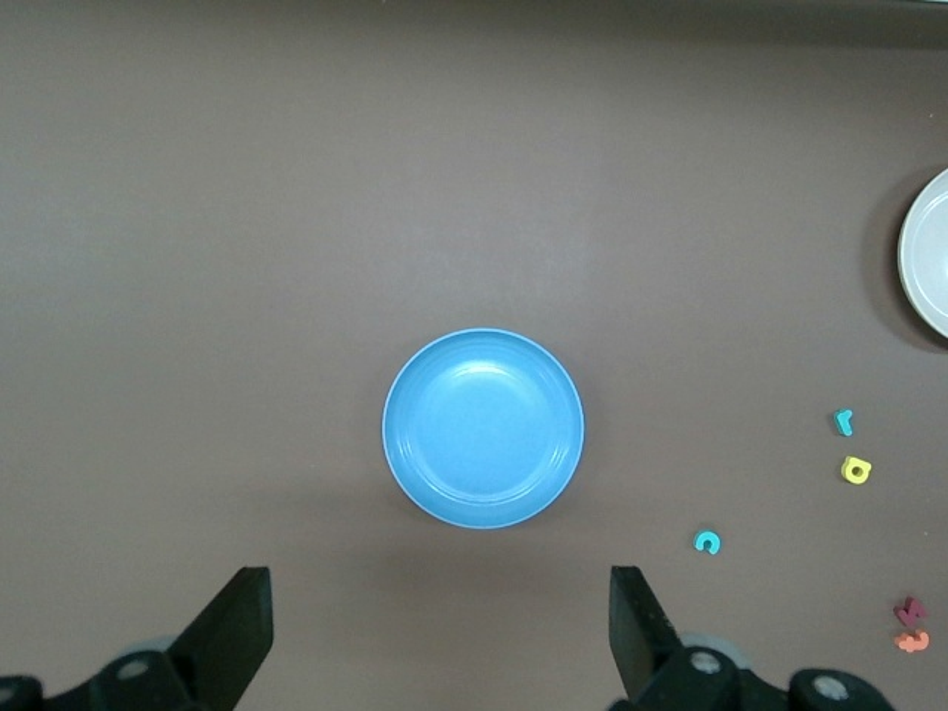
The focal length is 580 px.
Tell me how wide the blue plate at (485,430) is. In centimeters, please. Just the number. 19.9
